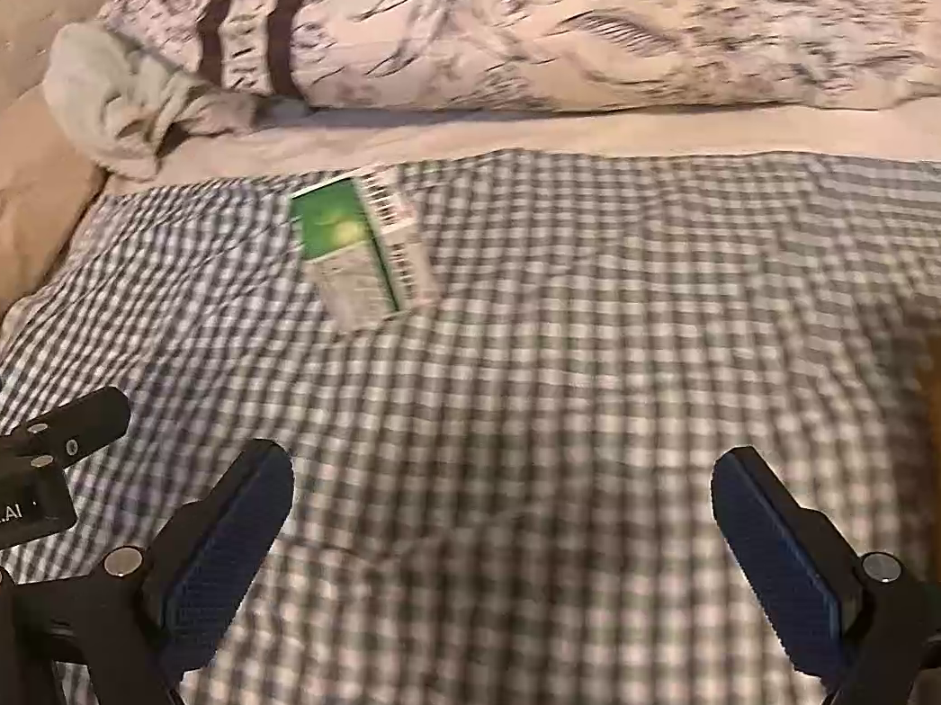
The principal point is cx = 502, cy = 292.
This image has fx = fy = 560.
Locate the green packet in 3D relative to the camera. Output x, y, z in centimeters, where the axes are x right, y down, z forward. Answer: (-9.6, -4.0, 35.4)
